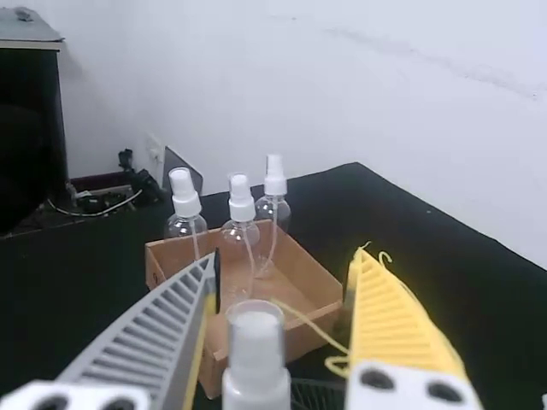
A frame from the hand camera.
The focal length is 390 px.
Query: For this image, determine the depth of the point at column 289, row 61. No need to be exact.
Result: That's 90 centimetres.
Query: the point at column 29, row 319 or the point at column 39, row 87 nearer to camera
Result: The closer one is the point at column 29, row 319.
Query: I'd like the distance from the camera to the point at column 161, row 42. No need to be exact.
Result: Close to 137 centimetres.
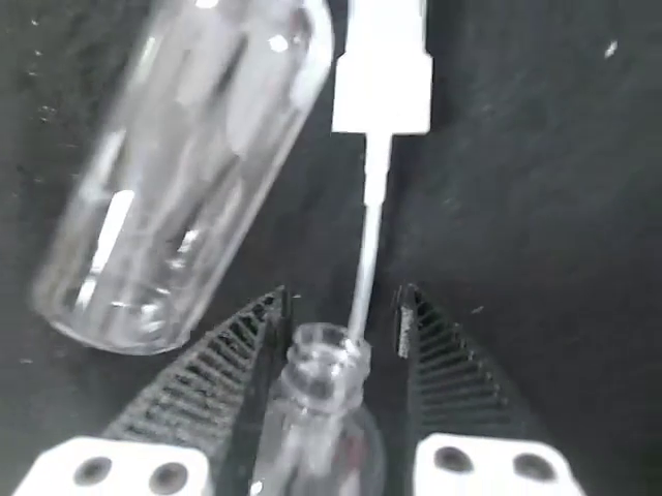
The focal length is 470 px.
Query: For this image, determine the depth of the point at column 144, row 437. No need to be exact.
Result: That's 8 centimetres.
Query: the point at column 374, row 413 or the point at column 31, row 81 nearer to camera
Result: The closer one is the point at column 374, row 413.
Query: I'd like the distance from the camera to the point at column 504, row 40. No need to be exact.
Result: Close to 12 centimetres.
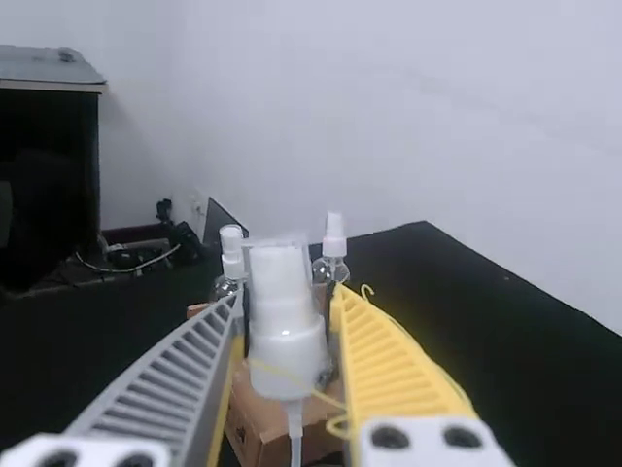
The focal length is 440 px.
Query: For this image, determine the depth of the point at column 580, row 451. No need to be exact.
Result: That's 41 centimetres.
Query: the point at column 237, row 181 or the point at column 331, row 17 nearer to camera
Result: The closer one is the point at column 331, row 17.
Query: I'd like the distance from the camera to the point at column 210, row 323. No need to be exact.
Result: Close to 11 centimetres.
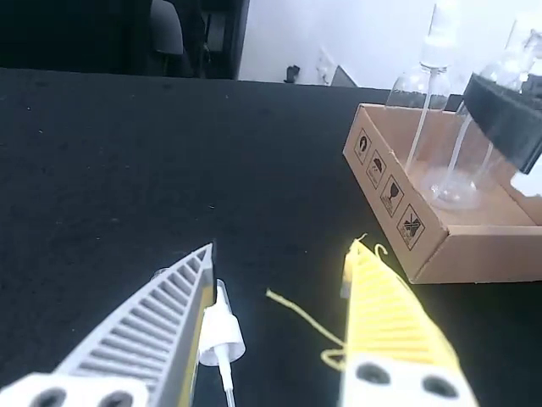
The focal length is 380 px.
Query: For this image, determine the depth of the point at column 138, row 363. No need to be exact.
Result: That's 8 centimetres.
Query: the point at column 284, row 160 or the point at column 506, row 292 nearer to camera
Result: The closer one is the point at column 506, row 292.
Query: I'd like the distance from the camera to the point at column 79, row 13. No need to be exact.
Result: Close to 56 centimetres.
